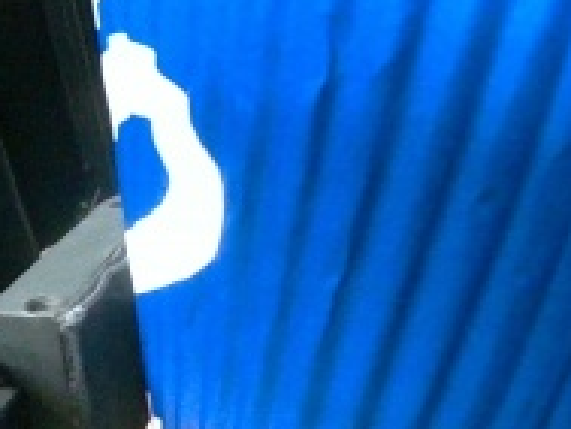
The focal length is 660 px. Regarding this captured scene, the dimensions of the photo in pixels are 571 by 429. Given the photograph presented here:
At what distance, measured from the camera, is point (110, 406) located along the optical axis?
0.076 m

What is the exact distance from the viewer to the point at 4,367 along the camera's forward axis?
2.81 inches

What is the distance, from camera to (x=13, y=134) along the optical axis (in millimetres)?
1265

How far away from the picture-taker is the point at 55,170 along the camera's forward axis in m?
1.362

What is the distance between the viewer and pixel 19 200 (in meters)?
1.312

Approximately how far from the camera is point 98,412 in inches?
2.92

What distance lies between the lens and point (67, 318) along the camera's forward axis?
0.069 metres
